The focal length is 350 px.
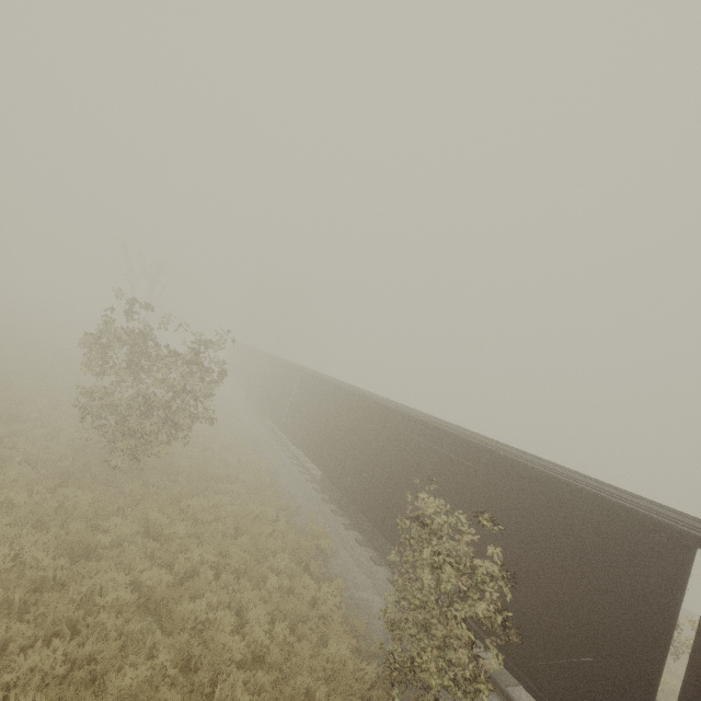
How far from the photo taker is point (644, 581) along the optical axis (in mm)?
5535

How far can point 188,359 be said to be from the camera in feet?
37.4

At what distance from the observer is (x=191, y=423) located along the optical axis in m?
12.2

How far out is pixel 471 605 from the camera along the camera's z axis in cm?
582

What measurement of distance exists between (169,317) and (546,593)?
12.7 meters

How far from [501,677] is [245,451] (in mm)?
13695

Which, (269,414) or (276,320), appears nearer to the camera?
(269,414)

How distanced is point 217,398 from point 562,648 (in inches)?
1131

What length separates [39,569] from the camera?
6781mm

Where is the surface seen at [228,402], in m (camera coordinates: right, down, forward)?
(-9.97, 4.25, 28.61)

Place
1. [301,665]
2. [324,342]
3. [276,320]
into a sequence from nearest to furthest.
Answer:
[301,665], [276,320], [324,342]

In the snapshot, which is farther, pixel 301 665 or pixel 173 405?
pixel 173 405

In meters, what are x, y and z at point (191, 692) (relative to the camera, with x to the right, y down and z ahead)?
(-2.64, 5.67, 5.81)

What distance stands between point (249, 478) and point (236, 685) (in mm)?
9127

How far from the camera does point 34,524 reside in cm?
806

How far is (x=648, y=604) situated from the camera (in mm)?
5402

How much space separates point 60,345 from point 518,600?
32.4 m

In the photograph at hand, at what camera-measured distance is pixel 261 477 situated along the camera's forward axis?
15.4 m

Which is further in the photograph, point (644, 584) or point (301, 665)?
point (301, 665)

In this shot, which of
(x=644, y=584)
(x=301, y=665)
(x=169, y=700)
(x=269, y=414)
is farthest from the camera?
(x=269, y=414)

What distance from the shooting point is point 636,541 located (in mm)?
5785

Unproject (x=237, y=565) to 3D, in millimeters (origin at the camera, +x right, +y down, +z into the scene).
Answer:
(-2845, 5402, 8797)
